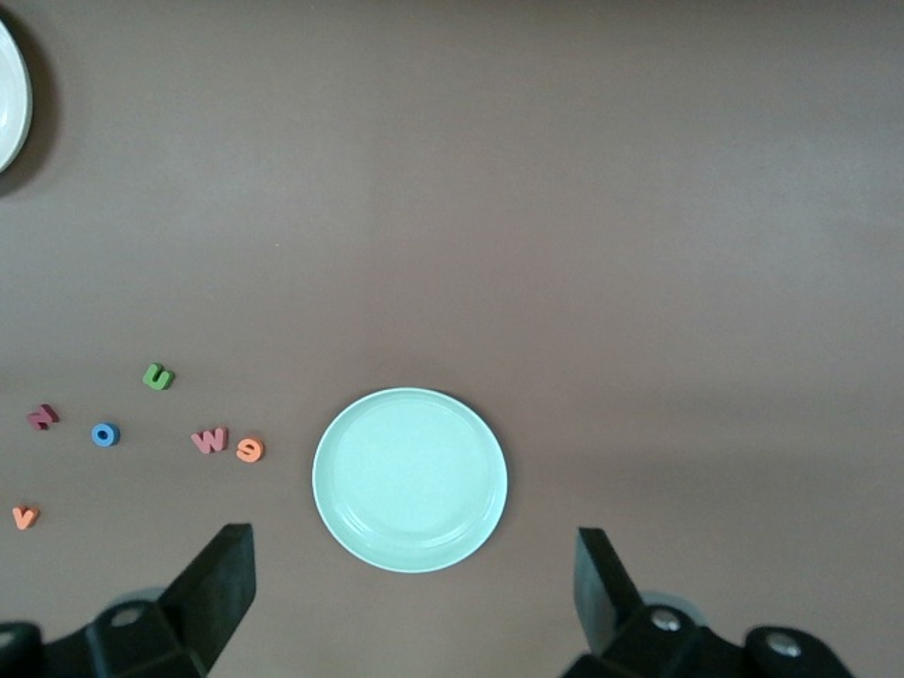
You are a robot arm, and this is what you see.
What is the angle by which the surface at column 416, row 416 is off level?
5°
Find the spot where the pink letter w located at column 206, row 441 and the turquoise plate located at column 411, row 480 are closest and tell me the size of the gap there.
0.10 meters
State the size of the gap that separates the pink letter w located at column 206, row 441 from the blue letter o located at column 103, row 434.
0.08 meters
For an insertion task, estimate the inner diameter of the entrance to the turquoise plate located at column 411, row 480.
0.19 meters
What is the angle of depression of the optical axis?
82°
